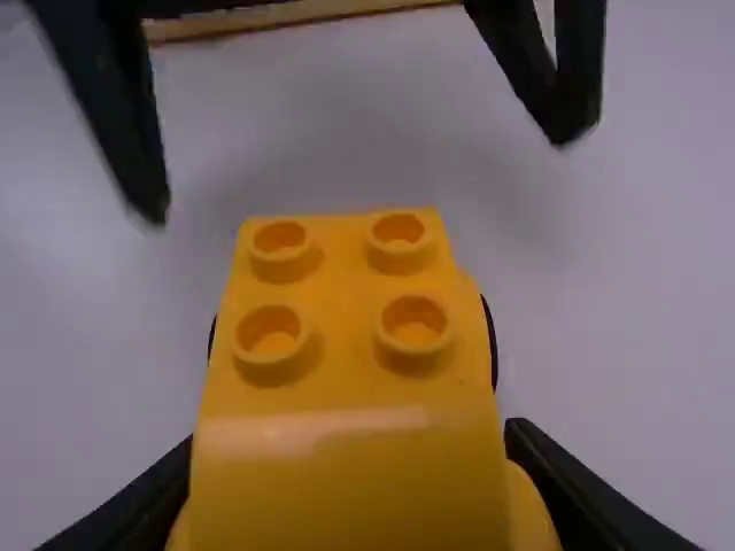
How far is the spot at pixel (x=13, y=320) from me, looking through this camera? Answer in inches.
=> 5.9 in
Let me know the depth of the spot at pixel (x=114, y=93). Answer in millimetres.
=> 87 mm
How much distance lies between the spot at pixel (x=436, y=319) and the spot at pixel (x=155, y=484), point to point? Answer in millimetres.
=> 46 mm
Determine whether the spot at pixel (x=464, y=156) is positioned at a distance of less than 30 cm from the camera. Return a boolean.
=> true
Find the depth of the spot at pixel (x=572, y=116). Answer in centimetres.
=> 11.5 cm
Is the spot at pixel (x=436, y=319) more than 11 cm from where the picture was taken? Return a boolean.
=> false
